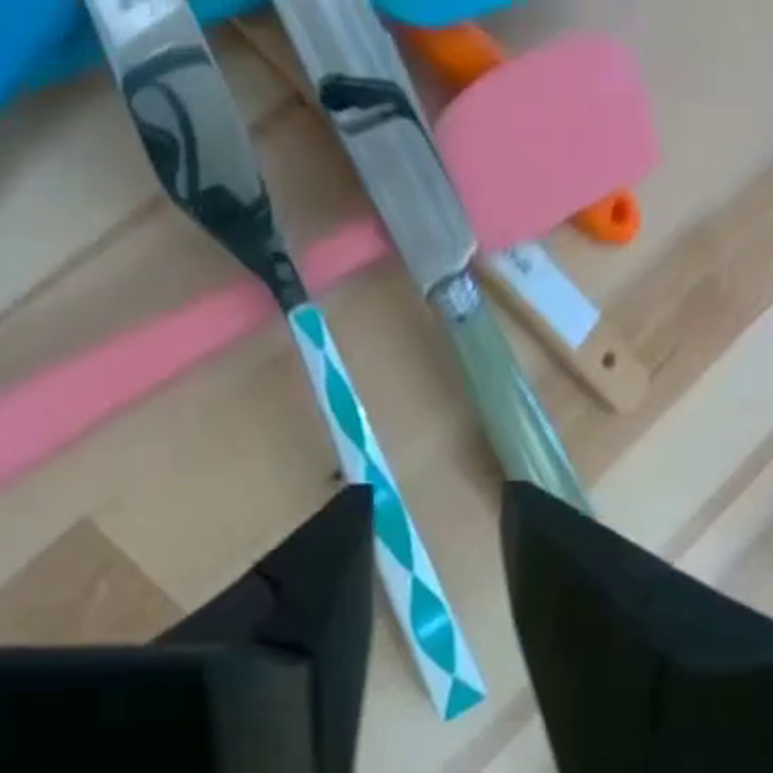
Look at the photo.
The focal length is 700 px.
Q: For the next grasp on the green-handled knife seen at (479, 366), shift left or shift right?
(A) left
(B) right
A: (B)
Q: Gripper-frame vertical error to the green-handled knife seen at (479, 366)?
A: Up: 0.5 cm.
